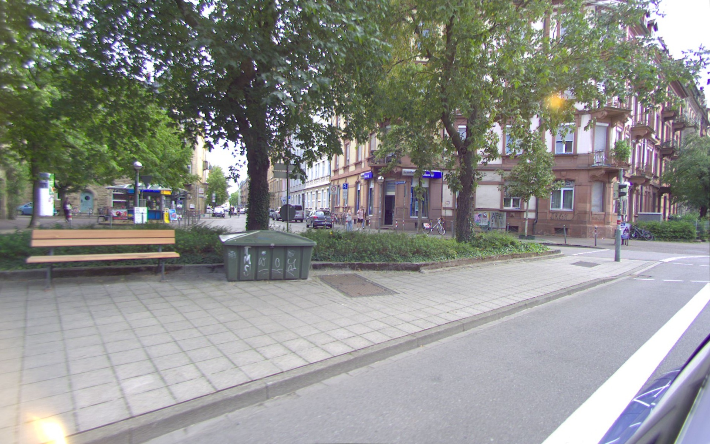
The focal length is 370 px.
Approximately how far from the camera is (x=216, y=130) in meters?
10.1

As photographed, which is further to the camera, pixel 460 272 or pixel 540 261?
pixel 540 261

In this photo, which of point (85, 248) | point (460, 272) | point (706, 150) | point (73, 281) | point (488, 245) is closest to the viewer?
point (73, 281)

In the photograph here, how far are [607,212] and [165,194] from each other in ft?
115

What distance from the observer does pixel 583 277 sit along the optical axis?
9.11 metres

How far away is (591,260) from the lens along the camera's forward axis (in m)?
12.9

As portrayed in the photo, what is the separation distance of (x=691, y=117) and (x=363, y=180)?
44.6 m

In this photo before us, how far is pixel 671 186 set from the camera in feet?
116

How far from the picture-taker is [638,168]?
96.7 ft

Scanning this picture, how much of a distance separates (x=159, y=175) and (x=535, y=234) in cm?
2300

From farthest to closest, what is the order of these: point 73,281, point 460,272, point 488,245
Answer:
point 488,245 > point 460,272 > point 73,281

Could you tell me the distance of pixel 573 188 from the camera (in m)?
25.1

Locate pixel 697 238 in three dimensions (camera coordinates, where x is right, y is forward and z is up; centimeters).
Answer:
(2400, 2533, -139)

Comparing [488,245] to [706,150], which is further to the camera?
[706,150]

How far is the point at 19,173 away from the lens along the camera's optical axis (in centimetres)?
2504

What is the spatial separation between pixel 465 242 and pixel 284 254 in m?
5.81

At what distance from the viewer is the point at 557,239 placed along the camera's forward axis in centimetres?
2111

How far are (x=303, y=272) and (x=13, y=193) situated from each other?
28960mm

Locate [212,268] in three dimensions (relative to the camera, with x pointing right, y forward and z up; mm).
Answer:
(-2717, 7253, -972)

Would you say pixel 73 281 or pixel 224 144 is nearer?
pixel 73 281

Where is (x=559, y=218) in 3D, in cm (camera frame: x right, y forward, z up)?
(1430, 2509, -5)

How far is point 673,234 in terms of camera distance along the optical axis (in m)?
25.2

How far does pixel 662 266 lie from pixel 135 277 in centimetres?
1493
